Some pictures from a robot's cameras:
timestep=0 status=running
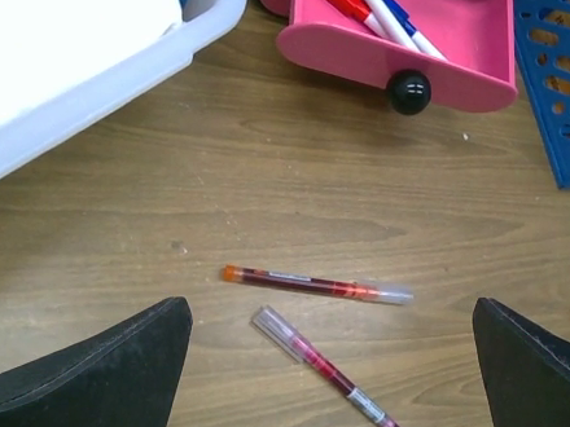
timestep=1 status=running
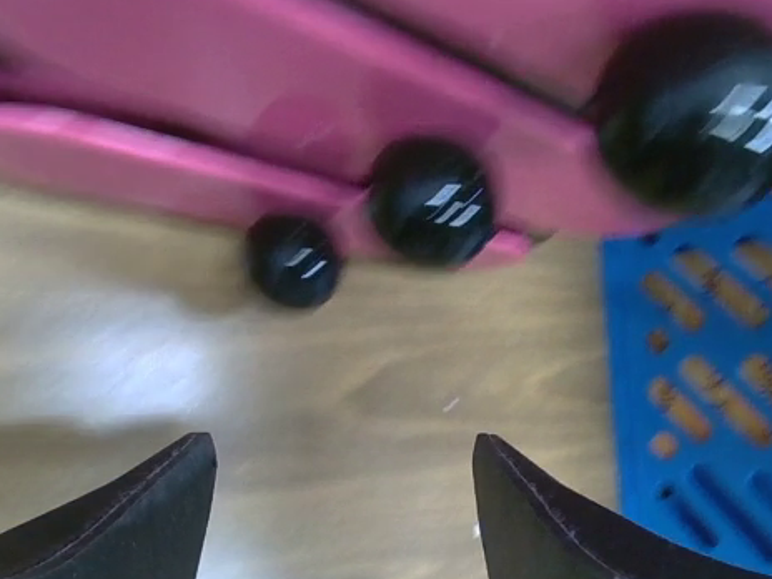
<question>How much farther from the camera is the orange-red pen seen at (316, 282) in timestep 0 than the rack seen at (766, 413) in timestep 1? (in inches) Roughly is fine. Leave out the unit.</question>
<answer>3</answer>
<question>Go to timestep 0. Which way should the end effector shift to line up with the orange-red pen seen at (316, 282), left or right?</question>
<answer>left</answer>
